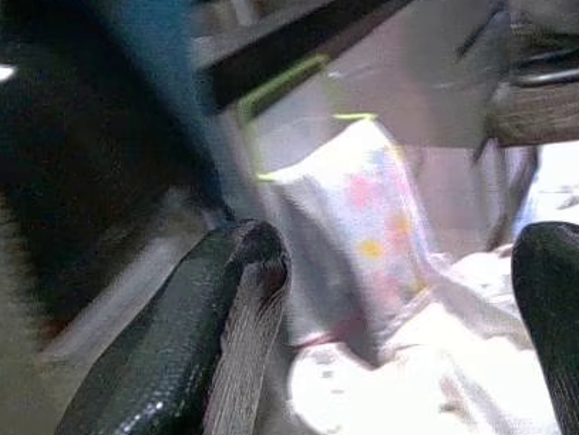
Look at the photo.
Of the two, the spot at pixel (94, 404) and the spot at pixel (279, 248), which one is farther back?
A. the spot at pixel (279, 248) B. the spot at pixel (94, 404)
A.

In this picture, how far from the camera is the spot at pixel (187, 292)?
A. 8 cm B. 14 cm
A.

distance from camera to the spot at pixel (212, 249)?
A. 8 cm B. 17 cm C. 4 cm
A.

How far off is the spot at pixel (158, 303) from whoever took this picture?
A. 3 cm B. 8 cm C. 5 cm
B.

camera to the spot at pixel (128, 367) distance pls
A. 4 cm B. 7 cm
B.

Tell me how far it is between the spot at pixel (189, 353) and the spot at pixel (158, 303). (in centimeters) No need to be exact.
1 cm

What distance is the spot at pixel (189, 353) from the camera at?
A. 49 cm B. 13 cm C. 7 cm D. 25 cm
C.

